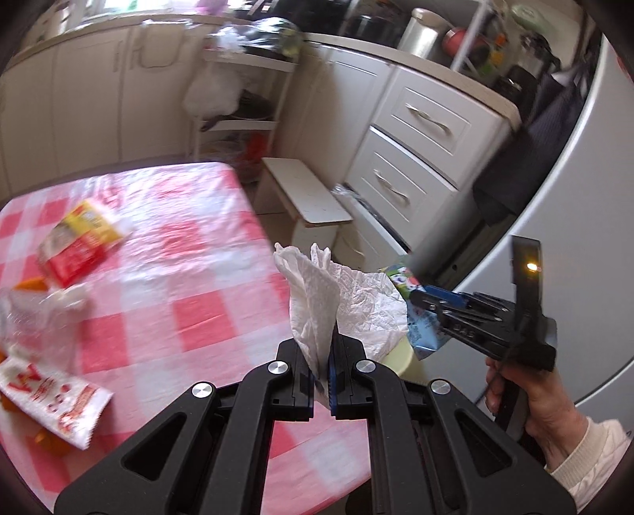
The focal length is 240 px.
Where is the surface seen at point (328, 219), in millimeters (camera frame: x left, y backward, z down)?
(-35, -688, -109)

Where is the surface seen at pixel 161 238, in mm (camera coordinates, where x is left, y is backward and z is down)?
(186, -251, -23)

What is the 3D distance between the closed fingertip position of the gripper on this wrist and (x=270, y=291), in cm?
13.4

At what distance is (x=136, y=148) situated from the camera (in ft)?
2.662

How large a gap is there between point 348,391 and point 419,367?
53.7cm

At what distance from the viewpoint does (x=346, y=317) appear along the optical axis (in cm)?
13.0

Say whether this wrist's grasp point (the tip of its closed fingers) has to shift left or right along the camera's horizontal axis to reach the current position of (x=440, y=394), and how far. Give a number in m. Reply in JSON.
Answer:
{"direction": "right", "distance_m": 0.039}

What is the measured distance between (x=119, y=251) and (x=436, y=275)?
1226mm

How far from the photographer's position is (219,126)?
760 mm

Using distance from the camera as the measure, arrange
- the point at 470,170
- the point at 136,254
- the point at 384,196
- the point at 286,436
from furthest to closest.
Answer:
the point at 384,196 → the point at 470,170 → the point at 136,254 → the point at 286,436

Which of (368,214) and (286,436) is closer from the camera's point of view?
(286,436)

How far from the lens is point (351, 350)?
0.300 ft

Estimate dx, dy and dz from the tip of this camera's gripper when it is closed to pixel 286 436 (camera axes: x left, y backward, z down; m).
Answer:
(0.024, -0.028, 0.111)

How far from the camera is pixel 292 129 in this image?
0.933 m

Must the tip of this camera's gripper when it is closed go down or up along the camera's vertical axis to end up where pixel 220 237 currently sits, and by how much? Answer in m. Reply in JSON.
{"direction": "up", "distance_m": 0.060}

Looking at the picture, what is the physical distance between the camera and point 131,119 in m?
0.692

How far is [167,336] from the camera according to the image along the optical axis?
7.24 inches

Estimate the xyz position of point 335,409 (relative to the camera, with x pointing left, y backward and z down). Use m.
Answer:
(-0.006, -0.066, 0.048)

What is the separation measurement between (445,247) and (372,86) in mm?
652

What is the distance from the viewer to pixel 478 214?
80.6 centimetres

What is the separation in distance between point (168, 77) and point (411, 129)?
37.26 inches

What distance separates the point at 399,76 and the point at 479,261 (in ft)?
2.767

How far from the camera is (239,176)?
3.321 ft

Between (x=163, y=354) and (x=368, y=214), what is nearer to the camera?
(x=163, y=354)

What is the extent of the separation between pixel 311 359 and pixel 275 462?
13.8 cm

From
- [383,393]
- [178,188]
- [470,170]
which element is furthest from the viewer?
[470,170]

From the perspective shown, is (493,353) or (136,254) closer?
(493,353)
